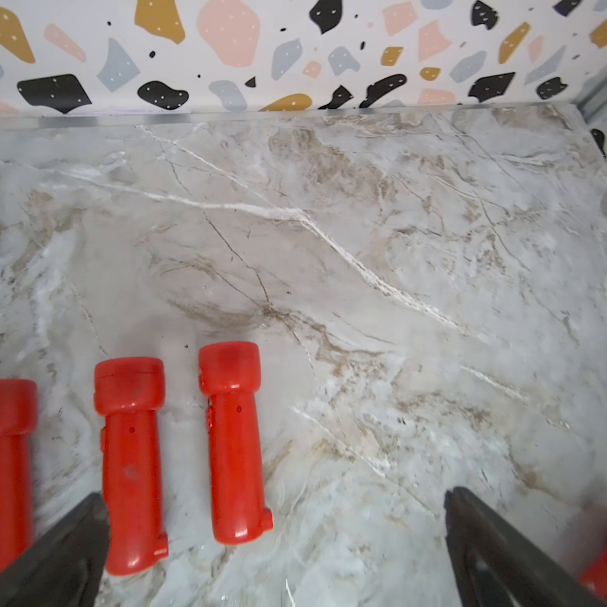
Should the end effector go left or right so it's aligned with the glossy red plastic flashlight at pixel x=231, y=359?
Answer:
Left.
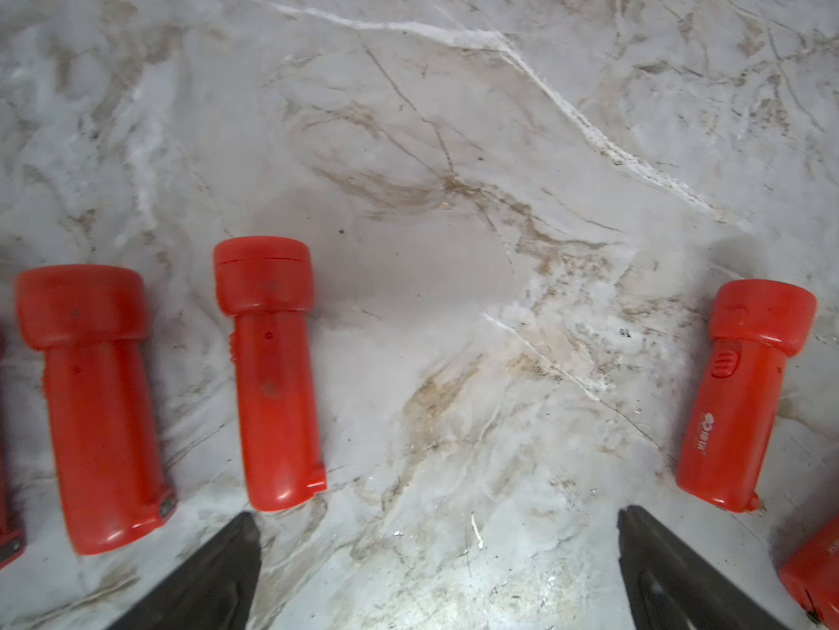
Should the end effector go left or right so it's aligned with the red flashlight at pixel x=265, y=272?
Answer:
Left.
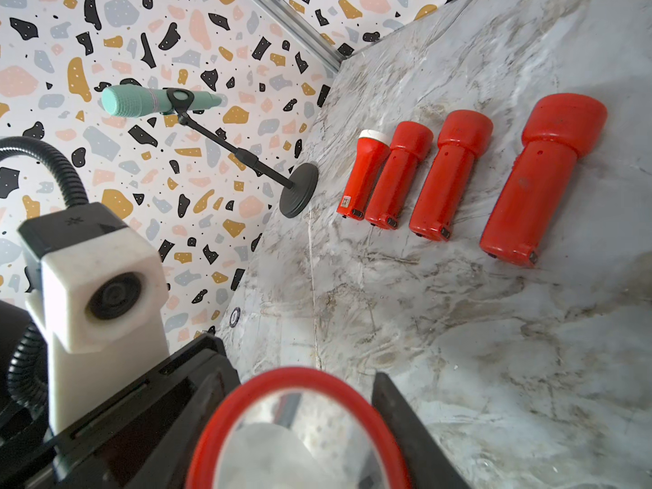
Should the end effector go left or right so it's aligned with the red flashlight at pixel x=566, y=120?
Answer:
Right.
